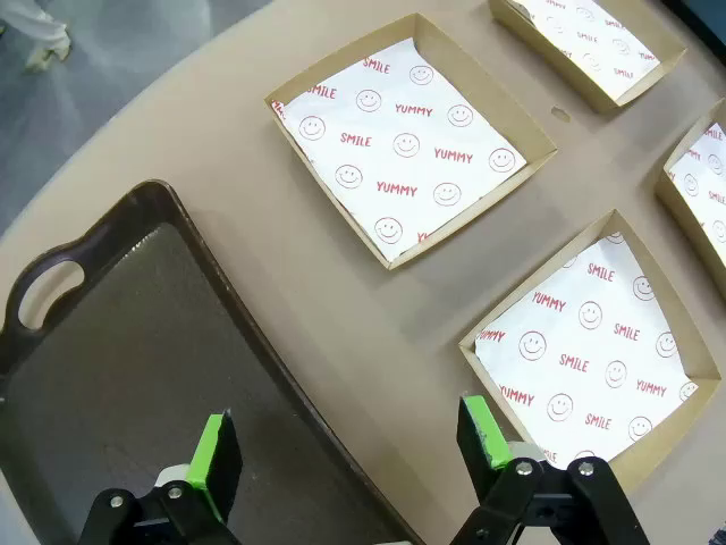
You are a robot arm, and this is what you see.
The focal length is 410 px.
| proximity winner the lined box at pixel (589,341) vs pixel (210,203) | The lined box at pixel (589,341) |
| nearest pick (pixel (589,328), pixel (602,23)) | Pixel (589,328) |
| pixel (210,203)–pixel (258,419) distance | 0.150 meters |
